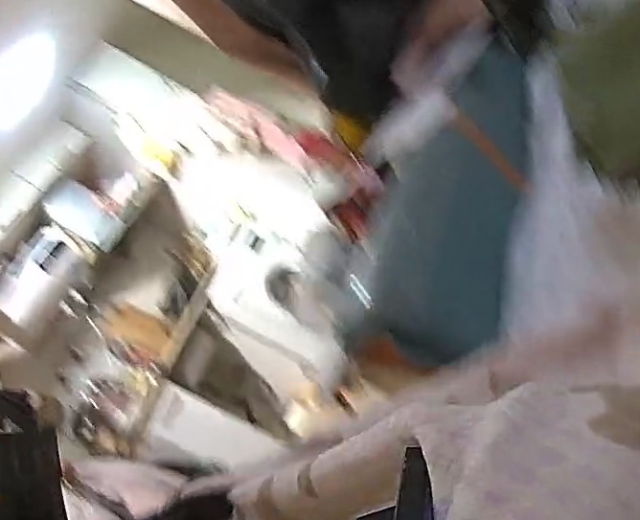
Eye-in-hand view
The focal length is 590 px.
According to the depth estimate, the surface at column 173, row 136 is 2.88 meters from the camera.
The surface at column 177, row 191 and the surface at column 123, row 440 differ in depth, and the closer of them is the surface at column 123, row 440.
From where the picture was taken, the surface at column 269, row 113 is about 2.96 meters away.
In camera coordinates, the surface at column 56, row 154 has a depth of 2.83 meters.
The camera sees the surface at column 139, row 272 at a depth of 2.89 meters.
